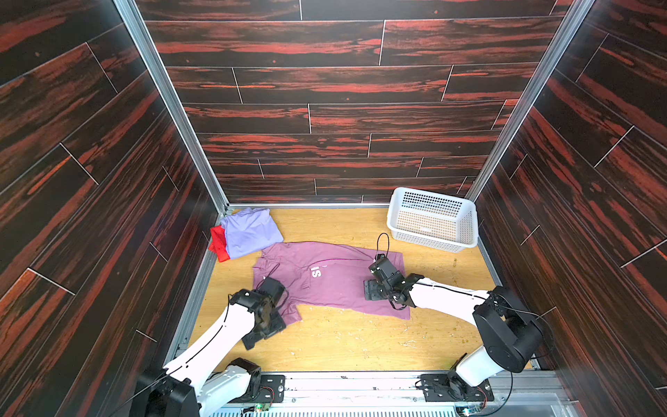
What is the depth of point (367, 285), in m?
0.845
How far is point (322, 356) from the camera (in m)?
0.813
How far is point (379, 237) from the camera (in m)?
0.737
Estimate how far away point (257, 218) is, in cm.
106.9
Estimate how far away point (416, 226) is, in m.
1.141
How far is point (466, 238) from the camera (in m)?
1.030
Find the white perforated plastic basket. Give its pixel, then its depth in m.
(438, 221), 1.159 m
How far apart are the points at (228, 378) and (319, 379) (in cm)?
30.9
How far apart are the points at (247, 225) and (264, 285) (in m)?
0.466
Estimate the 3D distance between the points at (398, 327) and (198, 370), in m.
0.637
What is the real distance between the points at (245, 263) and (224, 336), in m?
0.561
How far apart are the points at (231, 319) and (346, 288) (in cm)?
50.4
